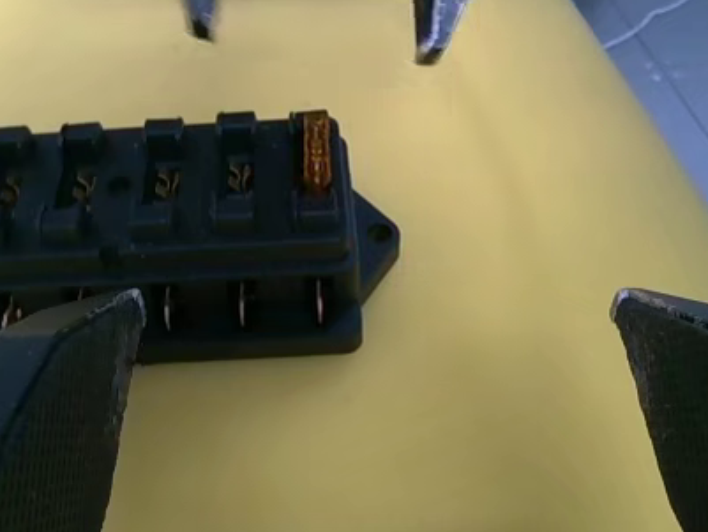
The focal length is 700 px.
Prompt: Tell me the distance between the camera and point x=97, y=439. Measure in mm. Tell me briefly.
Response: About 81 millimeters.

Prompt: Depth estimate for point x=511, y=315, please. Measure in mm. Tell me briefly.
Response: Close to 142 millimeters.

Prompt: Give the depth of point x=205, y=159 relative to the camera. Measure in mm. Tell me briefly.
Response: Roughly 136 millimeters from the viewpoint.

Prompt: which one is more distant point x=692, y=333 or point x=4, y=409
Tell me briefly.
Response: Point x=692, y=333, by depth.

Prompt: how far away is point x=226, y=260 from the camera in this shot
Measure in mm. Tell me briefly.
Response: Roughly 125 millimeters.

Prompt: what is distance of point x=428, y=53 to the camera
Measure in mm. Tell me briefly.
Response: About 110 millimeters from the camera.

Prompt: In the actual world, point x=97, y=439 is how far from point x=692, y=333 in mm? Tell me briefly.
Response: Approximately 72 millimeters.

Prompt: Length of the straight line joining point x=511, y=315 and point x=205, y=159 in mm? Answer in a sentence.
Response: The distance is about 68 millimeters.

